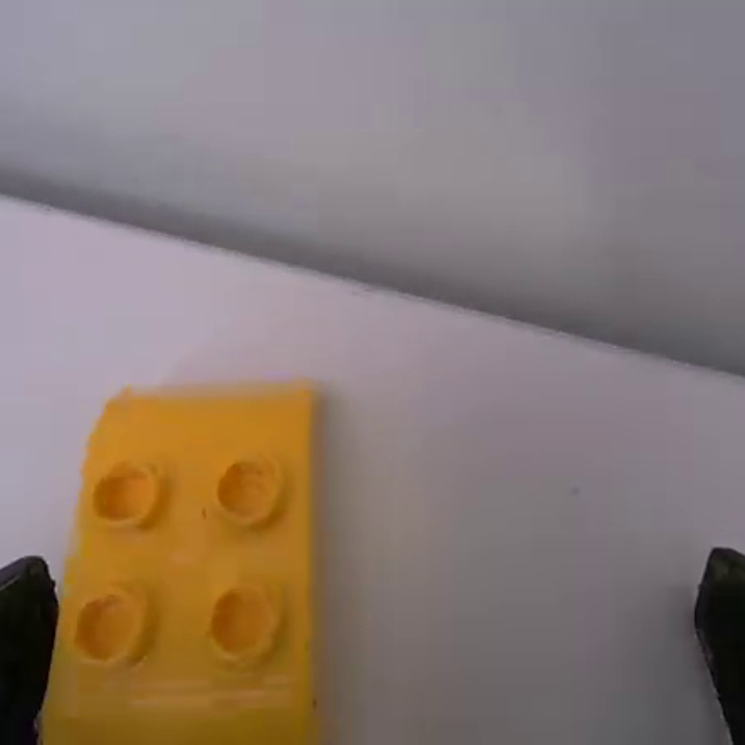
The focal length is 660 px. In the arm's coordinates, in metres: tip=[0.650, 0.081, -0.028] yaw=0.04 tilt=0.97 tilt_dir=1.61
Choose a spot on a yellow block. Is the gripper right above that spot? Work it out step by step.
Yellow block: pixel (191, 563)
Spot straight below the gripper: (379, 601)
Error right in the image ≈ -0.025 m
Error up in the image ≈ 0.001 m
Image right, in the arm's axes = (cos(yaw), sin(yaw)) = (cos(0.04), sin(0.04)) = (0.999, 0.040)
Image up, in the arm's axes = (-sin(yaw), cos(yaw)) = (-0.040, 0.999)
Move = error right · image right + error up · image up = -0.025 · (0.999, 0.040) + 0.001 · (-0.040, 0.999) = (-0.025, 0.000) m
New position = tip + move = (0.650, 0.081) + (-0.025, 0.000) = (0.625, 0.081) m
Length of the move = √((-0.025)² + 0.000²) = 0.025 m
Lined up (within 0.02 m)? 0.025 ≥ 0.02, so no
